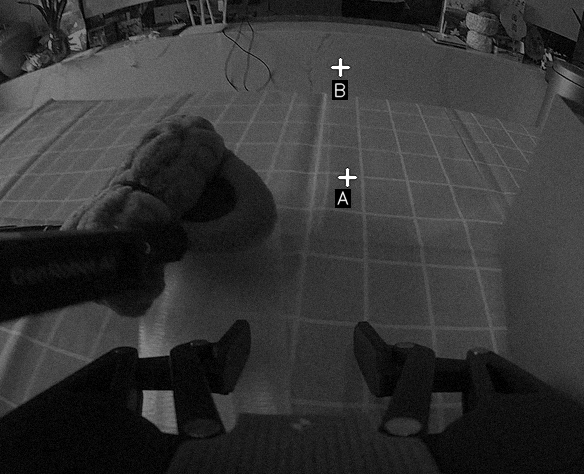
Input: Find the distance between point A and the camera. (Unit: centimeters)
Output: 26.8 cm
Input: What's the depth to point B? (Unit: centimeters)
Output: 123.7 cm
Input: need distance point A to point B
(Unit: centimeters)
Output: 116.4 cm
